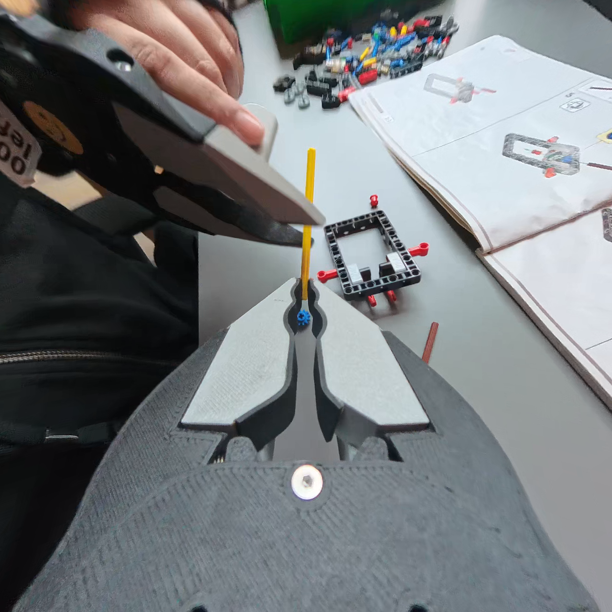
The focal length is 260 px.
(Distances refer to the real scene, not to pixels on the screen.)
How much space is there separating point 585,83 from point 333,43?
305mm

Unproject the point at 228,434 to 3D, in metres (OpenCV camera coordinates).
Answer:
(-0.019, 0.031, 0.063)

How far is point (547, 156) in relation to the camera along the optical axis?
0.221 m

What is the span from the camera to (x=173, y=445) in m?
0.060

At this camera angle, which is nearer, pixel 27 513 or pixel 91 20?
pixel 91 20

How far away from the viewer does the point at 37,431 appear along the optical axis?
159mm

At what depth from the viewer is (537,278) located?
0.602ft

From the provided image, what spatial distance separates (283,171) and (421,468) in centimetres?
30.8

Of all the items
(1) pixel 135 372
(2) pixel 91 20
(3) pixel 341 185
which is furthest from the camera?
(3) pixel 341 185

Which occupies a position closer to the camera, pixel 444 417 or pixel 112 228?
pixel 444 417

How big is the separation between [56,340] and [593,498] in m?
0.345

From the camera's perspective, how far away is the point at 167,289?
27.1 cm

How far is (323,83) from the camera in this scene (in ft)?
1.116

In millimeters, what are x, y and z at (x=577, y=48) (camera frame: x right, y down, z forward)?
(291, -276, 275)

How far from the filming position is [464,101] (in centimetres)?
27.7

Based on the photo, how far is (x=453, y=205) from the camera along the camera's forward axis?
0.211 m

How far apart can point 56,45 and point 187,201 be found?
6.8cm
